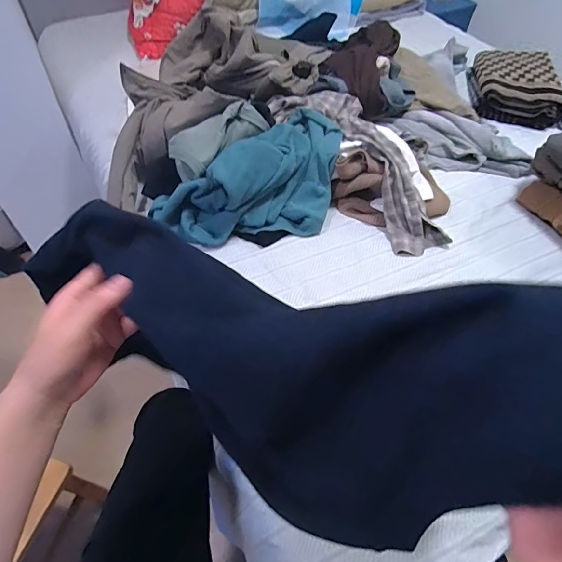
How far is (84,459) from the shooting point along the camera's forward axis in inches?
46.56

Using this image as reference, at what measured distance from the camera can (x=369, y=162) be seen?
82.3cm

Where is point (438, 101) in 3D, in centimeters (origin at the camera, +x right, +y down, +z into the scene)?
(45.5, -51.9, 111.5)

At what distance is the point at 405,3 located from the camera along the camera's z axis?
159.2 centimetres

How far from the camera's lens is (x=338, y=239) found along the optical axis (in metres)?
0.839

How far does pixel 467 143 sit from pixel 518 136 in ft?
0.687

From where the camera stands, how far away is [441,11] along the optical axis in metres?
2.063

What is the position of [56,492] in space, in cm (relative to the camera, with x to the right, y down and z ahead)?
(-45.5, 42.7, 78.0)

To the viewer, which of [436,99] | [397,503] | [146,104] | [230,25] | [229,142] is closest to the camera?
[397,503]

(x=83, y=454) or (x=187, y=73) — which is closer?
(x=187, y=73)

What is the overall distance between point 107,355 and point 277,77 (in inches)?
31.73

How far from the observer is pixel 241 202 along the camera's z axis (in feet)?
2.531

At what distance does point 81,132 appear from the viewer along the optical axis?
1.152 m

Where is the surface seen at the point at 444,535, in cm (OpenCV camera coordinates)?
(21.4, 33.2, 50.3)

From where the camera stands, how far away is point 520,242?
84.6cm

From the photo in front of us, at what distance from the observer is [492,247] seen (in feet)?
2.734

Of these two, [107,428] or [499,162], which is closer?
[499,162]

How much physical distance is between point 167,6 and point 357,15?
0.750 meters

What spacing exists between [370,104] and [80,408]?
3.967 ft

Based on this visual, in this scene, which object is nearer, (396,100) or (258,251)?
(258,251)

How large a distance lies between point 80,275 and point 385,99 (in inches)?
36.85

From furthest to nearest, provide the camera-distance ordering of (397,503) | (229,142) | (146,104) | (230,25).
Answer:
(230,25) → (146,104) → (229,142) → (397,503)

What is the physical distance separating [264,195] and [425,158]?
483mm
